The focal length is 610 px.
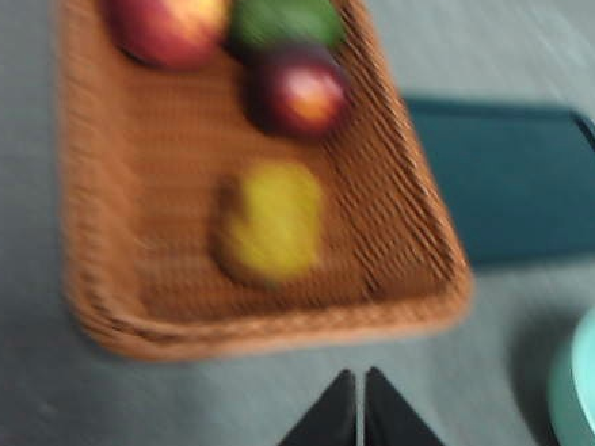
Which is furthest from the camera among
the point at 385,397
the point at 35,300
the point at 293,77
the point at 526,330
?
the point at 526,330

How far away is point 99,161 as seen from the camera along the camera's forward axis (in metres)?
0.306

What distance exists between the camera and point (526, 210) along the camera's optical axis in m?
0.462

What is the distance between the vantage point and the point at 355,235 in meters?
0.380

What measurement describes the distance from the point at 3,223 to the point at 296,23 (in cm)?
20.9

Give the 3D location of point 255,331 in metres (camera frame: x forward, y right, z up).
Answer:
(0.270, -0.018, -0.047)

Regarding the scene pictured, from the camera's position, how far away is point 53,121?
1.232 ft

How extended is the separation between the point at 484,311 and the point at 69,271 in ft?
0.841

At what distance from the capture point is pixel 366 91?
1.318 ft

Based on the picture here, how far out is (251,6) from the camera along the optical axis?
0.407 meters

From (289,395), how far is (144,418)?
0.072 metres

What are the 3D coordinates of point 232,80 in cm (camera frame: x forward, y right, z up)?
(42.5, -4.3, 9.6)

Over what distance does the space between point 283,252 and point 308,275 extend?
51mm

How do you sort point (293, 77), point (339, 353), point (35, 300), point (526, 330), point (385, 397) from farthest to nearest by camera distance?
point (526, 330), point (293, 77), point (339, 353), point (35, 300), point (385, 397)

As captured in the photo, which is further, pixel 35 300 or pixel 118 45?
pixel 118 45

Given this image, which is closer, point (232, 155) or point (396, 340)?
point (396, 340)

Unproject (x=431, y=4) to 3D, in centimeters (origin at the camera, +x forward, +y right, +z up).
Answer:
(59.3, 13.0, 21.1)

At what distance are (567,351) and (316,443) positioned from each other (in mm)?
294

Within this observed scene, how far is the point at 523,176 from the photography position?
1.589 feet

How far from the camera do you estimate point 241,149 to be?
15.54 inches

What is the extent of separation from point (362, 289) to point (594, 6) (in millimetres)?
565

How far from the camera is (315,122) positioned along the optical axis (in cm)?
38.2

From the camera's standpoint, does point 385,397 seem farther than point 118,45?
No
